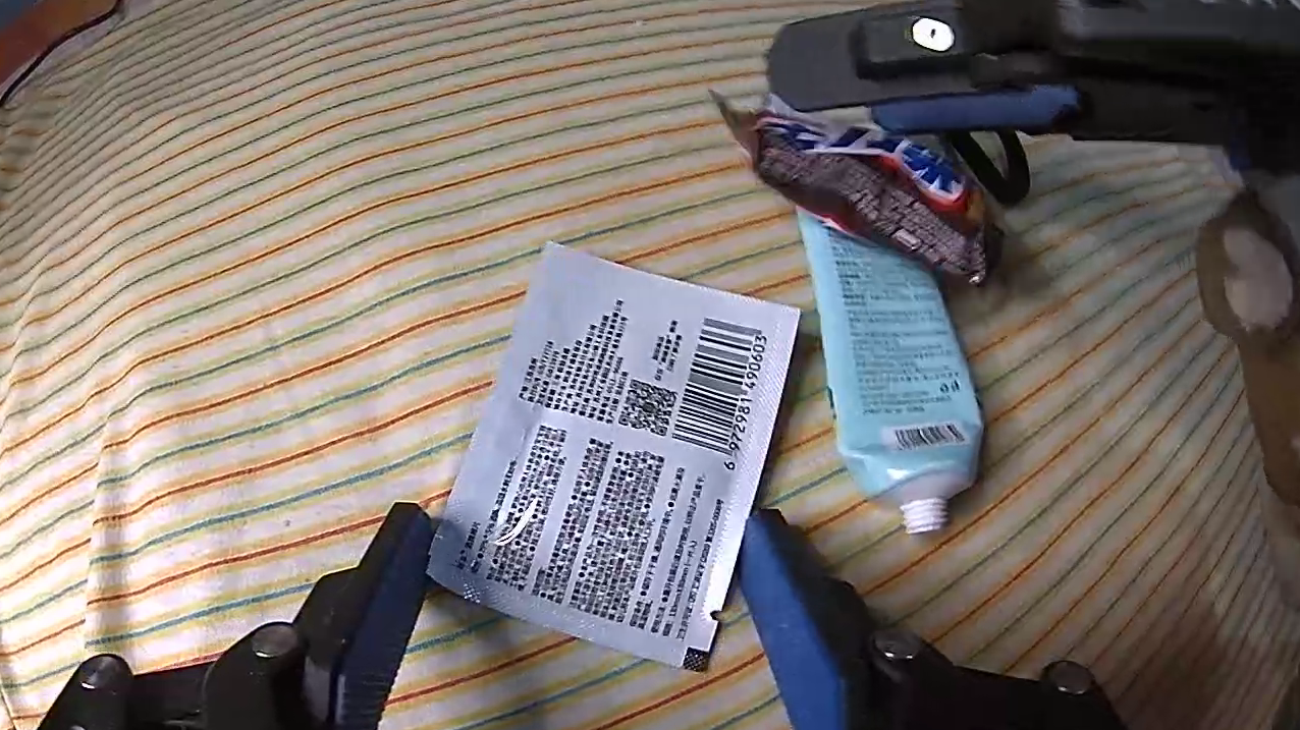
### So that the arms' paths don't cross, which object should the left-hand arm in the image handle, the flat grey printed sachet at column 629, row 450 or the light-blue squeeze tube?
the flat grey printed sachet

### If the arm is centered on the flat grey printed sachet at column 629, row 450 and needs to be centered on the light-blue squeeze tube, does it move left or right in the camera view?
right

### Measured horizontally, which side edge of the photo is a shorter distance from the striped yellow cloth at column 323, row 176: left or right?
left

